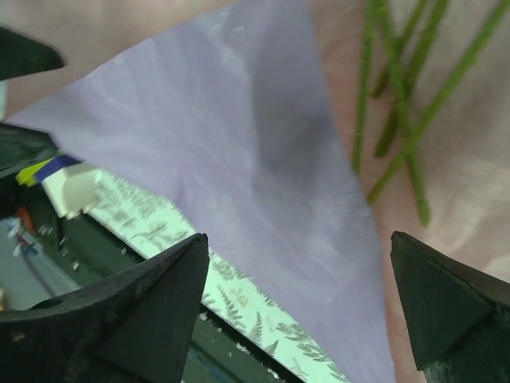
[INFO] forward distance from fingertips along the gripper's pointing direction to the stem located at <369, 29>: 8 cm.
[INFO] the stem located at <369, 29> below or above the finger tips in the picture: Above.
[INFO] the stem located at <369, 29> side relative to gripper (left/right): Right.
